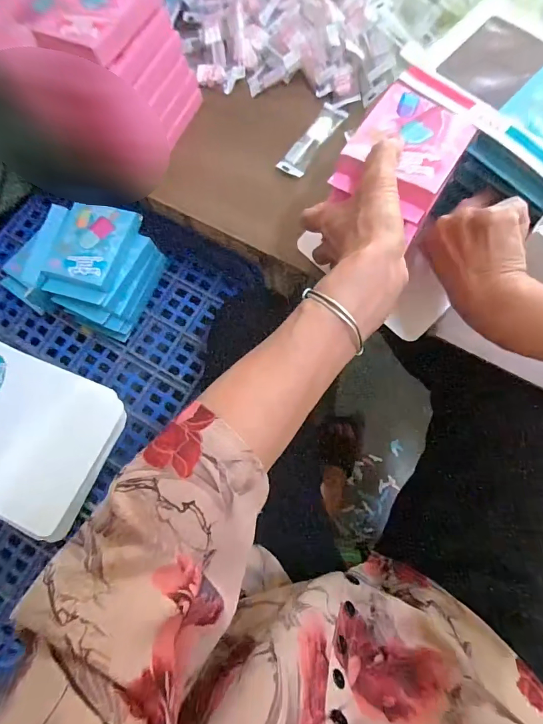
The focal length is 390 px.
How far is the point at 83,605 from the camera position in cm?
17.6

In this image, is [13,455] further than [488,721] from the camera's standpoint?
Yes

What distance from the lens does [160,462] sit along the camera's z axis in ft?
0.723

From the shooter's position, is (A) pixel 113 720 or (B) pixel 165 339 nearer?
(A) pixel 113 720

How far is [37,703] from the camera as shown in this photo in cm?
15.4

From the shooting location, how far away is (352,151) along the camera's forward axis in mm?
308

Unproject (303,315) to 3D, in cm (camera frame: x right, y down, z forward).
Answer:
(2.1, -3.1, 25.3)

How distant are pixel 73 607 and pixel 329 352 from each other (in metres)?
0.191

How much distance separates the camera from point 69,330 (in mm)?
547

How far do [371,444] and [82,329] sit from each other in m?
0.561

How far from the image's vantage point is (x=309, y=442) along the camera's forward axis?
73.7 centimetres

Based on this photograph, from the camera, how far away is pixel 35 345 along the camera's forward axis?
1.783ft

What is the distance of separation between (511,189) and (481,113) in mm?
65

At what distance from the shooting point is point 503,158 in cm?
31.7

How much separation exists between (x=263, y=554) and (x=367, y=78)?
0.540 meters

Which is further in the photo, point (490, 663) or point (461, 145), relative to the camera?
point (490, 663)

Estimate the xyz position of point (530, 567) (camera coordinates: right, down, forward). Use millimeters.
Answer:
(271, 215, 405)

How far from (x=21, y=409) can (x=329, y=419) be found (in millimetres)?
513

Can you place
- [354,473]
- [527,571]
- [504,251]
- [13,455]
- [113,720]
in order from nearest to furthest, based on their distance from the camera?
1. [113,720]
2. [504,251]
3. [527,571]
4. [13,455]
5. [354,473]

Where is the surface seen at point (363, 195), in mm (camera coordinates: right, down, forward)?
(68, -122, 284)

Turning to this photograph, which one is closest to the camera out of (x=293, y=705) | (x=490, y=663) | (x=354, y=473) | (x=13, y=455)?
(x=293, y=705)

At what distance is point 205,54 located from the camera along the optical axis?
487 millimetres

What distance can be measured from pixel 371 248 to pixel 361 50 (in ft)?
1.099
